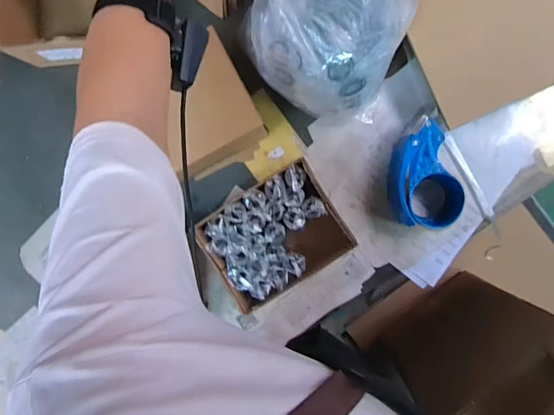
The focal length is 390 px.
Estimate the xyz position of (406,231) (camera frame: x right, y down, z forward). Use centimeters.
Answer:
(20.0, 3.7, 59.8)

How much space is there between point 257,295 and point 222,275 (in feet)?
0.177

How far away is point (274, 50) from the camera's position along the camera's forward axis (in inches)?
17.99

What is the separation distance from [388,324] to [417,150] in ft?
1.442

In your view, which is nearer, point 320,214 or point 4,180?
point 320,214

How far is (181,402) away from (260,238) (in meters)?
0.334

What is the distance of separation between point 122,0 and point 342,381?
1.193 ft

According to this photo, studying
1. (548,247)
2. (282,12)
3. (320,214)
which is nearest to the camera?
(282,12)

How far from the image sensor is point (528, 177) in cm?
59.4

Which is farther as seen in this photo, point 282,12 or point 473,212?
point 473,212

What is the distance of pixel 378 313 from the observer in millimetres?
835

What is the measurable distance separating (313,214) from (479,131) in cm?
29.1

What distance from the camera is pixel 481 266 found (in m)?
0.807

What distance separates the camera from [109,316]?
21.1cm

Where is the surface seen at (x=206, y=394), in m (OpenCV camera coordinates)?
(-0.038, 0.101, 0.210)

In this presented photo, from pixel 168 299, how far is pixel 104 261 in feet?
0.148

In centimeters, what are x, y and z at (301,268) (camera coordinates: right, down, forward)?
(3.3, 8.2, 51.9)

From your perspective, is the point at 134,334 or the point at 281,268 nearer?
the point at 134,334

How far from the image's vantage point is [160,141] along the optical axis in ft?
1.152

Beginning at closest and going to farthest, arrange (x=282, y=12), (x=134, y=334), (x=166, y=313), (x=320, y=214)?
(x=134, y=334) < (x=166, y=313) < (x=282, y=12) < (x=320, y=214)

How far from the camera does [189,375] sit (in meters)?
0.209

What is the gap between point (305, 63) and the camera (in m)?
0.454

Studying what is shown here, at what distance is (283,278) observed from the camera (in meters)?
0.525
